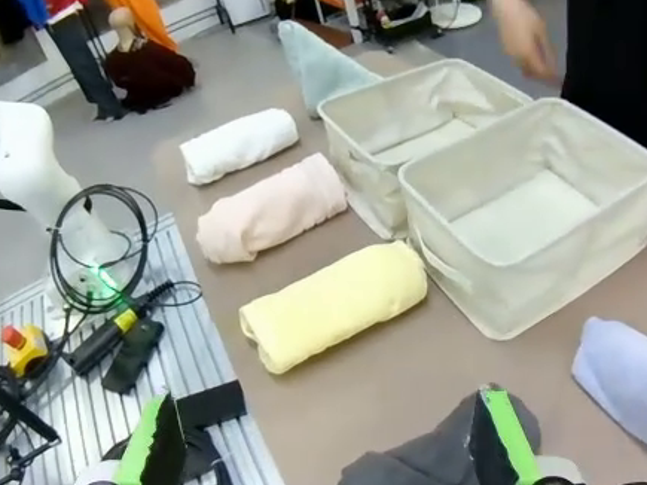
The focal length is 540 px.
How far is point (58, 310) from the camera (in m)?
1.028
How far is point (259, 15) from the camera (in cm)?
417.8
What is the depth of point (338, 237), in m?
0.807
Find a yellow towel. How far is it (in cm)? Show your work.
Location: (380, 281)
Endpoints: (255, 343), (420, 260)
Size in the image = √((420 − 255)² + (343 − 260)²) = 185 px
Actual size ≈ 22.2 cm
Distance from the camera = focal length × actual size ÷ size in the image = 540 × 22.2 ÷ 185 = 64.8 cm
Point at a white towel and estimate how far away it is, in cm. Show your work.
Location: (247, 140)
Endpoints: (186, 166), (294, 121)
Size in the image = √((294 − 186)² + (166 − 121)²) = 117 px
Actual size ≈ 21.3 cm
Distance from the camera = focal length × actual size ÷ size in the image = 540 × 21.3 ÷ 117 = 98.3 cm
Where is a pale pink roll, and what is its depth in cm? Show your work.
Location: (290, 203)
Endpoints: (200, 247), (337, 179)
Size in the image = √((337 − 200)² + (247 − 179)²) = 153 px
Actual size ≈ 22.9 cm
Distance from the camera = focal length × actual size ÷ size in the image = 540 × 22.9 ÷ 153 = 80.8 cm
